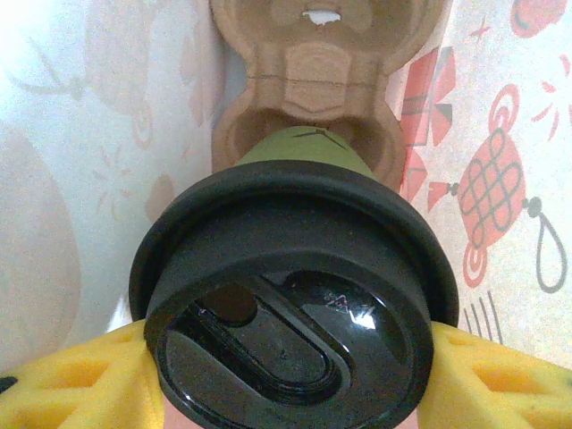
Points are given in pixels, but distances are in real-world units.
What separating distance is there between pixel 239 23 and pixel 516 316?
169 millimetres

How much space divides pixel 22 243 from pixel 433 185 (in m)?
0.149

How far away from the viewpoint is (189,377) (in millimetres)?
86

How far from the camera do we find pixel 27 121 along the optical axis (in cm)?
6.6

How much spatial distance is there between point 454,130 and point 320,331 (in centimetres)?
10.5

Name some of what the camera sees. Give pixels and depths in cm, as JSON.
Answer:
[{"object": "takeout coffee", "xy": [303, 152], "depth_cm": 12.1}, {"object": "black lid", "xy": [295, 296], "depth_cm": 7.6}, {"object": "brown pulp carrier", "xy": [323, 72], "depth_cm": 17.1}]

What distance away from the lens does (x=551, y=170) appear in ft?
0.286

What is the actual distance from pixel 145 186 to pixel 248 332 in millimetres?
67

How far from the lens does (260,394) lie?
0.087m

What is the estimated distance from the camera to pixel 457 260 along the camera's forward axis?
0.131 meters

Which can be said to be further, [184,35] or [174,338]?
[184,35]

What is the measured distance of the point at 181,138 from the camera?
151 mm

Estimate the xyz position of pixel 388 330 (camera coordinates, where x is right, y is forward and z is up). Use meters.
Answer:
(0.023, 0.077, -0.026)

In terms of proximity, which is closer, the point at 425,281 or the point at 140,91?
the point at 425,281

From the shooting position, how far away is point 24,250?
0.068m

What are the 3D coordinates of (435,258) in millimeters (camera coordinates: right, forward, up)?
(36, 83, -11)

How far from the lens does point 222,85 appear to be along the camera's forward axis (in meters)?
0.208

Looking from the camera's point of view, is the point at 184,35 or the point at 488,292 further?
the point at 184,35
